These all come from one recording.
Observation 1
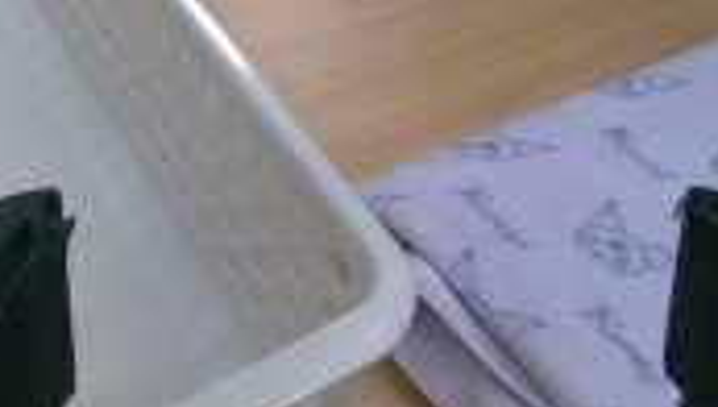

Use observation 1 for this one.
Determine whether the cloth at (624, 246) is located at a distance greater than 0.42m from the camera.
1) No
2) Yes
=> 1) No
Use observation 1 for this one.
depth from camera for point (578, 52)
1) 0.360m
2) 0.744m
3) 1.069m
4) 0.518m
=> 1) 0.360m
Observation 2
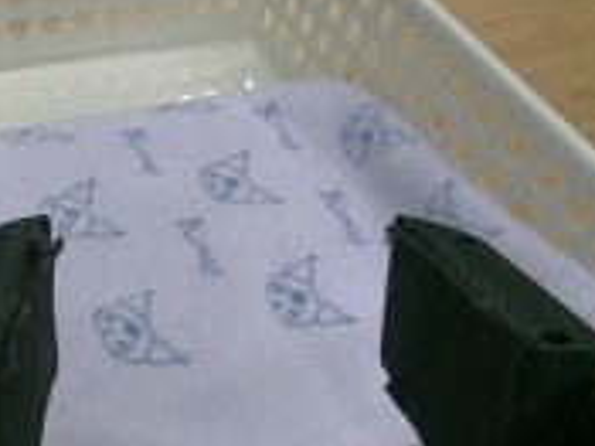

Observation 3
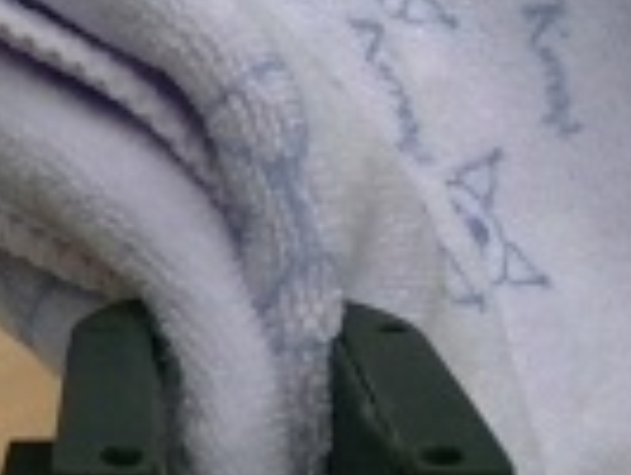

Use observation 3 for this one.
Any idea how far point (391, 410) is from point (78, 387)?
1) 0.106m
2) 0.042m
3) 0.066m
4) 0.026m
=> 4) 0.026m
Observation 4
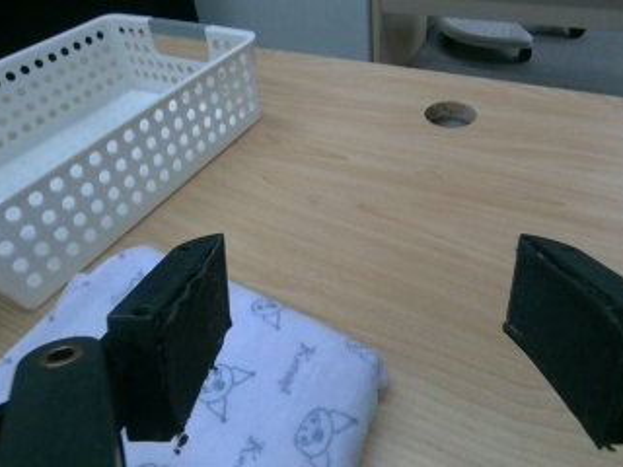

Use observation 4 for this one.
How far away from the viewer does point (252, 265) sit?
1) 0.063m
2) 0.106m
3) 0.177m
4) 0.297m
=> 4) 0.297m
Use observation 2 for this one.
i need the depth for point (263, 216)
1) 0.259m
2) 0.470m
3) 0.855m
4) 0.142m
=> 1) 0.259m
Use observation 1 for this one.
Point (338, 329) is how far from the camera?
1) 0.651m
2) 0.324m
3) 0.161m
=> 3) 0.161m
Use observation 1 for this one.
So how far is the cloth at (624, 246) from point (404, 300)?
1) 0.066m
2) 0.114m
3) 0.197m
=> 2) 0.114m
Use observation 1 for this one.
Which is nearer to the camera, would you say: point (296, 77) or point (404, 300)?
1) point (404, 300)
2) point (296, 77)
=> 1) point (404, 300)
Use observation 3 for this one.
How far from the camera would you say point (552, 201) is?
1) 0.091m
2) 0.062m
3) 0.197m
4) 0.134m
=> 3) 0.197m
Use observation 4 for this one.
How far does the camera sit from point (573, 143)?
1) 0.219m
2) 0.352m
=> 2) 0.352m
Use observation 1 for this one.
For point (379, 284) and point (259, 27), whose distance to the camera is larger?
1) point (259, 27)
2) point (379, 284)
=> 1) point (259, 27)
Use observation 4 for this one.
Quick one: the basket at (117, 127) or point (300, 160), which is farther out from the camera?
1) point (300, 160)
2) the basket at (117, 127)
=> 1) point (300, 160)
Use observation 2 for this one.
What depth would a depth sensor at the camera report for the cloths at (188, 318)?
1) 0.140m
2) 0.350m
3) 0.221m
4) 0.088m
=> 3) 0.221m
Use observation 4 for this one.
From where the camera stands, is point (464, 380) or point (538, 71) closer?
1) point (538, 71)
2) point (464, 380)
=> 2) point (464, 380)
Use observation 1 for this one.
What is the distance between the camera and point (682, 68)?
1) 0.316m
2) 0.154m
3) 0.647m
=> 1) 0.316m
